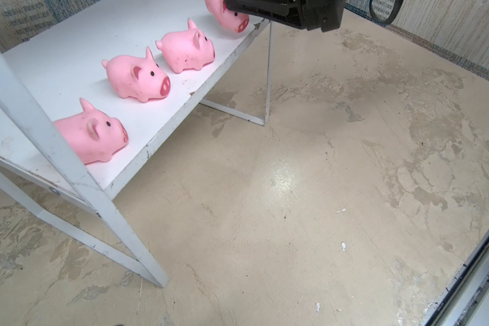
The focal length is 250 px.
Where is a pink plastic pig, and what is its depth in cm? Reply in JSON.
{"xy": [187, 47], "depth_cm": 21.8}
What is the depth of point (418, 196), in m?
0.37
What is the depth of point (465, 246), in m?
0.33
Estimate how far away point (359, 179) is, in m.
0.38
